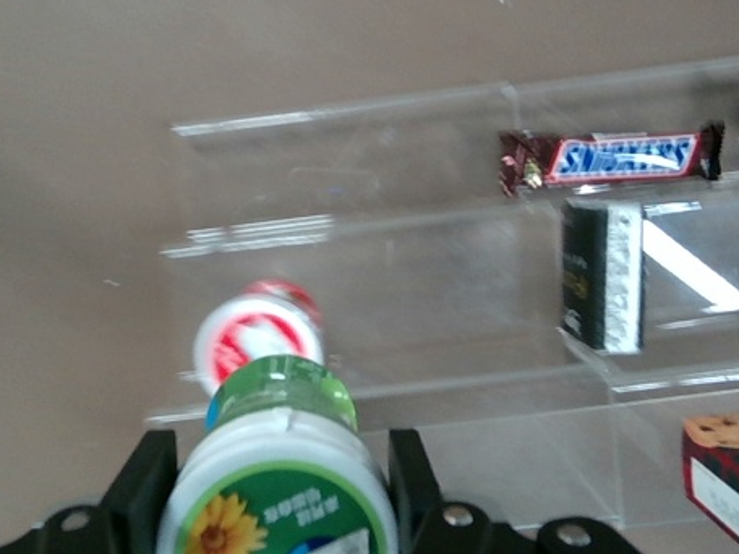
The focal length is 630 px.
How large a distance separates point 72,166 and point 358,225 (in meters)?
0.214

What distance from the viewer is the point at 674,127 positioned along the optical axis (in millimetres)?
453

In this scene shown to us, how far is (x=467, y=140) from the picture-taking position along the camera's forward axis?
0.447 meters

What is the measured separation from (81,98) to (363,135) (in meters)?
0.207

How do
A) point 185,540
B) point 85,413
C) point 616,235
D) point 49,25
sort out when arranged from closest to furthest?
point 185,540
point 616,235
point 49,25
point 85,413

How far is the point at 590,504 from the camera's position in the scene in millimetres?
337

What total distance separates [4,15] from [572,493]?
1.590 ft

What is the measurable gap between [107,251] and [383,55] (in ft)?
0.806

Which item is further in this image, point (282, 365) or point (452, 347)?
point (452, 347)

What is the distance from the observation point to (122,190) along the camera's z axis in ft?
1.445

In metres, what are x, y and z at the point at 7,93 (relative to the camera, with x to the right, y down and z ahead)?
(-0.264, -0.134, 0.428)

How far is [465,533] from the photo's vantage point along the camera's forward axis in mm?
104

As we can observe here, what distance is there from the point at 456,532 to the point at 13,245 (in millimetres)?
441

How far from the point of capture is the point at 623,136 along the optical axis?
1.334 feet

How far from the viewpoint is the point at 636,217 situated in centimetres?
31.4

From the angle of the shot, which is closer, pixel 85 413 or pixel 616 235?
pixel 616 235

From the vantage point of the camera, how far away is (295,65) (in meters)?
0.436

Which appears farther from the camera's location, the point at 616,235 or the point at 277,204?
the point at 277,204

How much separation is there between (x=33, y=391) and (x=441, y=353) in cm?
30.6

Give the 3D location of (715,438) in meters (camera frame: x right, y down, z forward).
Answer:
(0.156, 0.073, 0.298)

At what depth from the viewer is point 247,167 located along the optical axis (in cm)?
44.3

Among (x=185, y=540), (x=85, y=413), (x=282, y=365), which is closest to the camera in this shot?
(x=185, y=540)

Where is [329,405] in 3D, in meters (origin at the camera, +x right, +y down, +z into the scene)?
(-0.012, 0.036, 0.179)
